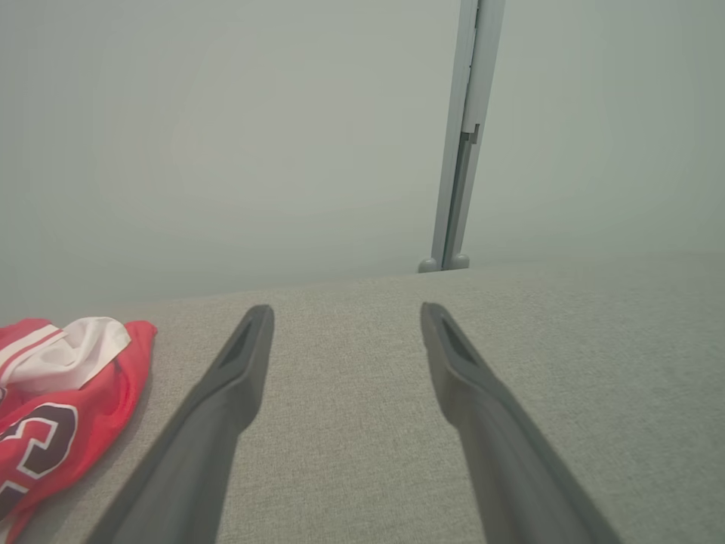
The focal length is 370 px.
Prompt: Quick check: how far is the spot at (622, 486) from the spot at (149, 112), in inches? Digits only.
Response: 27.2

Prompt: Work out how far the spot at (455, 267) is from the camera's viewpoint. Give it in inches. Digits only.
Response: 32.5

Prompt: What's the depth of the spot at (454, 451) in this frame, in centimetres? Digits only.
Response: 24.2

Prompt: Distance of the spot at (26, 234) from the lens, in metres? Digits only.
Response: 0.580

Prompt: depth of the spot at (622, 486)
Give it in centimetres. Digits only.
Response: 22.2

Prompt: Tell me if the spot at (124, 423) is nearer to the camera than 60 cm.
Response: Yes.

